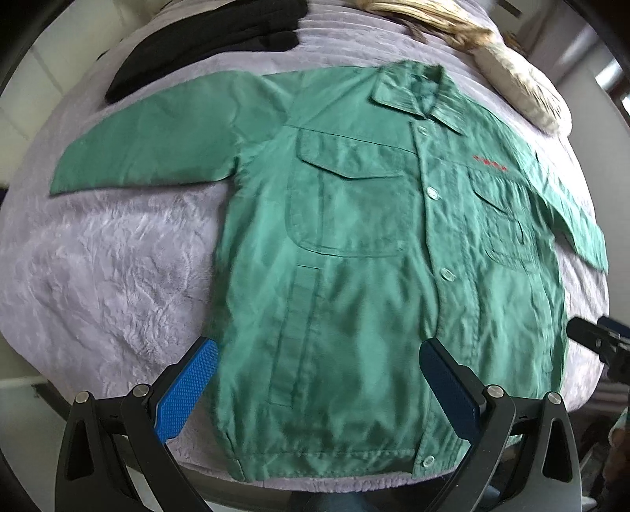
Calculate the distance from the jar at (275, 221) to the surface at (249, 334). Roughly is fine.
I can't find the jar in this picture.
